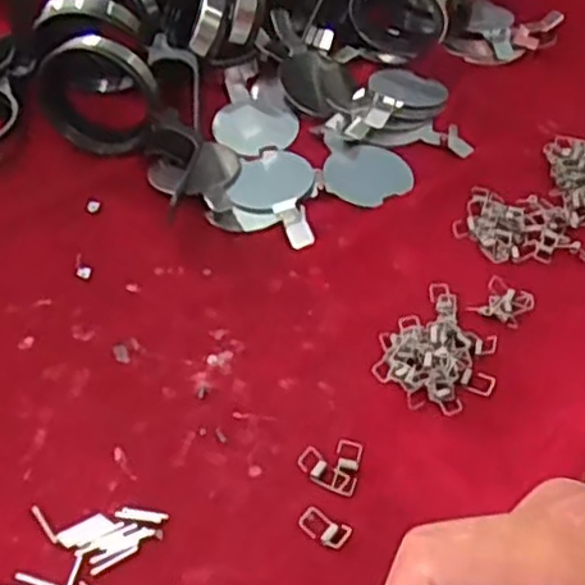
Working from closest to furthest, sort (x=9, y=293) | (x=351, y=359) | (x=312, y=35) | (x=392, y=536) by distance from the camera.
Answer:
(x=392, y=536) < (x=351, y=359) < (x=9, y=293) < (x=312, y=35)

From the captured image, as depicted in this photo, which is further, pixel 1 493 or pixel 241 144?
pixel 241 144

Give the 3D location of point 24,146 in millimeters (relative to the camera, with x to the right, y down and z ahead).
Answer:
(-172, -95, 537)

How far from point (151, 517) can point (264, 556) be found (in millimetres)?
53

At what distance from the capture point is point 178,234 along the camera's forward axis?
18.74 inches

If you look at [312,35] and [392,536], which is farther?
[312,35]

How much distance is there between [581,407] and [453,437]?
6.5 cm

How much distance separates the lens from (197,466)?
0.377 meters

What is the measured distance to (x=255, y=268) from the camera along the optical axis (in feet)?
1.490

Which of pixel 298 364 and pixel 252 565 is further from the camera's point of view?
pixel 298 364

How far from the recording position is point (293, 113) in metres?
0.538

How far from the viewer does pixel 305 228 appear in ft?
1.526

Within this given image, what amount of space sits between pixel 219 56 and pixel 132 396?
0.266m

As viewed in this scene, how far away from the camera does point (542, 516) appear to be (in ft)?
0.708

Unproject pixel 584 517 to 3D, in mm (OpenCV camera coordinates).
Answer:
(77, 59, 209)

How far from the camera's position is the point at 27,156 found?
532 mm

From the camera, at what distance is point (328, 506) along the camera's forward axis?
0.359m

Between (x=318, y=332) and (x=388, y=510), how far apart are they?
106mm

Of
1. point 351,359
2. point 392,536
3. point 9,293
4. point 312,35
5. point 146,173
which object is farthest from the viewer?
point 312,35

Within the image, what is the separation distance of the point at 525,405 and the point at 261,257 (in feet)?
0.546

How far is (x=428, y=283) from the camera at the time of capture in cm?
44.2

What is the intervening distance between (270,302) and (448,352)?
0.101m

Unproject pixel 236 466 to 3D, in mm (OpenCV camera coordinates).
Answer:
(-25, 79, 377)
